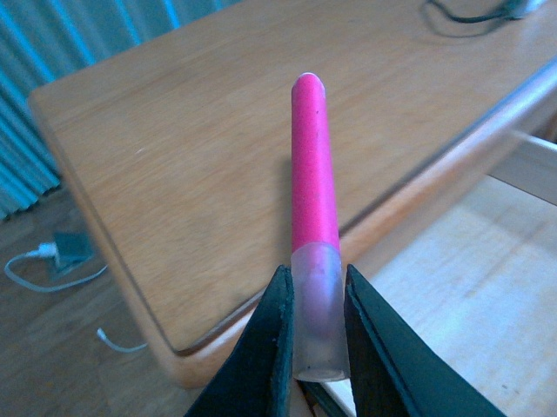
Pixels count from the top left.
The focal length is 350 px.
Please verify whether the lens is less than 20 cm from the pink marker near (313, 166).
Yes.

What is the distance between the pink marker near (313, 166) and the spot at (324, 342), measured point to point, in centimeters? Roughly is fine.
approx 7 cm

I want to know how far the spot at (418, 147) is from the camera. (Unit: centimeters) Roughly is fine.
The spot at (418, 147) sits about 21 cm away.

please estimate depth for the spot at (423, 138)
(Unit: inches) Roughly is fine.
Looks like 9 in.

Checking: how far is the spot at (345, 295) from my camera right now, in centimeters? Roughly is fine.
9 cm.

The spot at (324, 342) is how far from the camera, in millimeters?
The camera is 91 mm from the spot at (324, 342).

